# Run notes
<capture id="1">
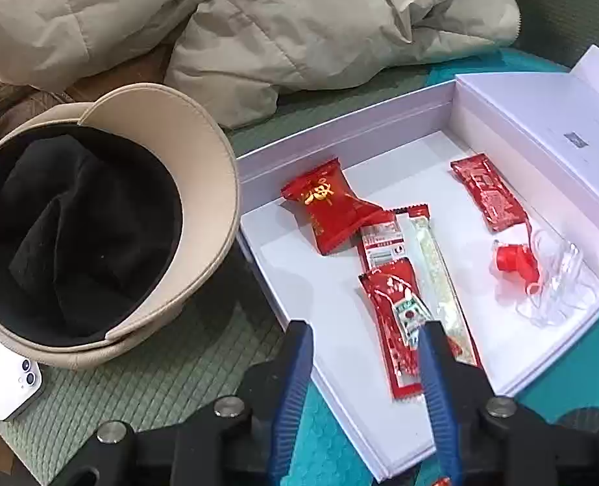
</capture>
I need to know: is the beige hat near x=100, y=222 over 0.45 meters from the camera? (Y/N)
N
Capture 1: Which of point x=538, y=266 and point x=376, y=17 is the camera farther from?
Point x=376, y=17
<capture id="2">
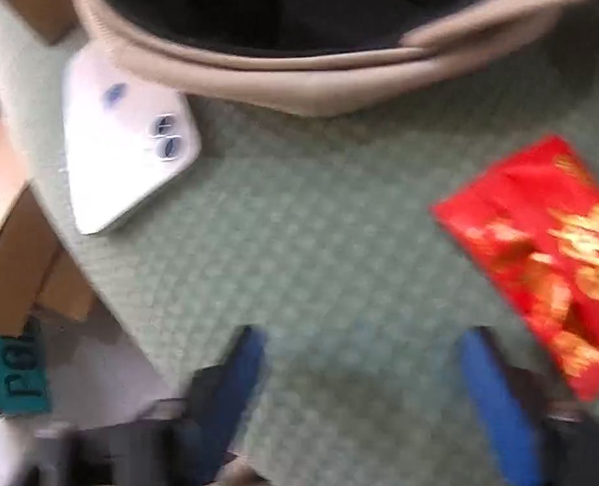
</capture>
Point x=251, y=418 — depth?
Approx. 0.129 meters
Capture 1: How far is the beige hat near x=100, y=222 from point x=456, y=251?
Approx. 0.257 meters
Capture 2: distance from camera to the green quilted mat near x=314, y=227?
Approx. 0.138 meters
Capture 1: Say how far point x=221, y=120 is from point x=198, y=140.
Approx. 0.152 meters
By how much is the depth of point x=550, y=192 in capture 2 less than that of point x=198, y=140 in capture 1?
0.126 meters
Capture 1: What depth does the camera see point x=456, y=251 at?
Approx. 0.275 meters
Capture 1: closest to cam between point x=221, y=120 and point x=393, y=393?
Point x=393, y=393
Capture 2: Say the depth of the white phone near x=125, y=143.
Approx. 0.170 meters
